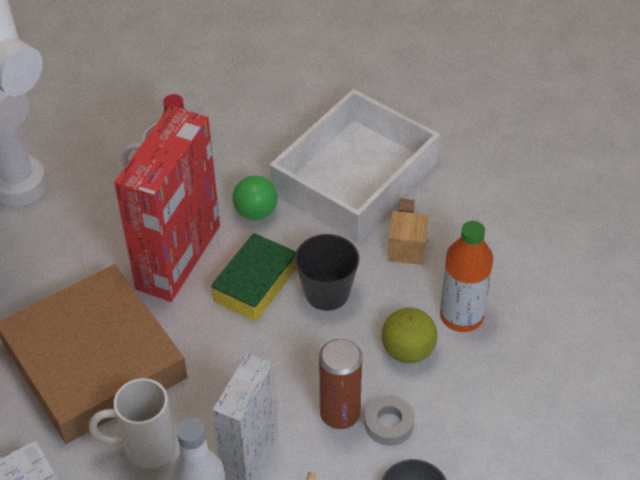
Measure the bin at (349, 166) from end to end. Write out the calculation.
True size: about 21.7 cm
Edges: (305, 212), (402, 114)
Size in pixels = sqrt((402 - 305)^2 + (212 - 114)^2) = 138 px
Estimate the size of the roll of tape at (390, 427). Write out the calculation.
True size: about 6.6 cm
Edges: (390, 396), (390, 445)
Size in pixels = 445 - 396 = 49 px
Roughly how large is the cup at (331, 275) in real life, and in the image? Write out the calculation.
True size: about 10.2 cm
Edges: (319, 235), (341, 306)
Size in pixels = sqrt((341 - 319)^2 + (306 - 235)^2) = 74 px
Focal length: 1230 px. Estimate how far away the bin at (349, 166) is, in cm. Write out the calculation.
Distance = focal length * true size / size in pixels = 1230 * 21.7 / 138 = 193.4 cm
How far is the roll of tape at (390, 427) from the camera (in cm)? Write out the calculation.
Distance = focal length * true size / size in pixels = 1230 * 6.6 / 49 = 165.7 cm
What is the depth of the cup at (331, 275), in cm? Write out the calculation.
Distance = focal length * true size / size in pixels = 1230 * 10.2 / 74 = 169.5 cm
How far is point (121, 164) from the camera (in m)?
1.891
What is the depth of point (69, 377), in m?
1.580
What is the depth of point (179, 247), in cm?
168.1
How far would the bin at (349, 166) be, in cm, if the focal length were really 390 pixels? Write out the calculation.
Distance = focal length * true size / size in pixels = 390 * 21.7 / 138 = 61.3 cm
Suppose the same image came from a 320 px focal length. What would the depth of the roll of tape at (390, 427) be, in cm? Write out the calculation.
Distance = focal length * true size / size in pixels = 320 * 6.6 / 49 = 43.1 cm
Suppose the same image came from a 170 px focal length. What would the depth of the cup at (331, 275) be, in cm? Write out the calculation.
Distance = focal length * true size / size in pixels = 170 * 10.2 / 74 = 23.4 cm
